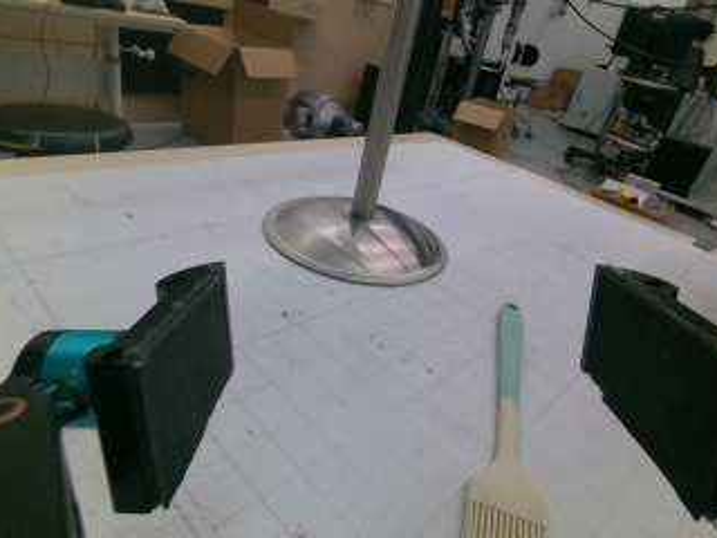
**If you stretched a string from the surface at <684, 41> straight to the surface at <697, 395>, how long would it be? Answer in a sentence.**
It comes to 3.97 m.

**What depth does the camera see the surface at <348, 39> at? Tell me briefly.**
About 3.10 m from the camera.

**Is the gap between the camera and the surface at <254, 256> smaller than 0.8 m? Reply YES or NO.**
YES.

**Estimate the distance that separates the surface at <359, 297> and the surface at <99, 34>. Tell me briefly.**
Close to 1.93 m.

**Which one is deeper in the image, the surface at <359, 297> or the surface at <99, 34>? Answer in a sentence.**
It's the surface at <99, 34>.

